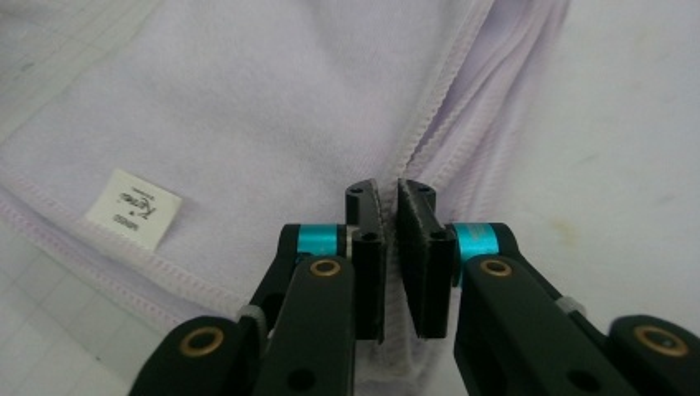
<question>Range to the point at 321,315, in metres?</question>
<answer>~0.057 m</answer>
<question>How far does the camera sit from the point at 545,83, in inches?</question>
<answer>~5.9 in</answer>
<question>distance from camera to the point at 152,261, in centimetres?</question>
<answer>~11.9 cm</answer>
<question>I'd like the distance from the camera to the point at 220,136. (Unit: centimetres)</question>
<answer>~16.0 cm</answer>
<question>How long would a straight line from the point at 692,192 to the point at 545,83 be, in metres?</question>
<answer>~0.064 m</answer>
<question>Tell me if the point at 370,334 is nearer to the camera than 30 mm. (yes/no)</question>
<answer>no</answer>
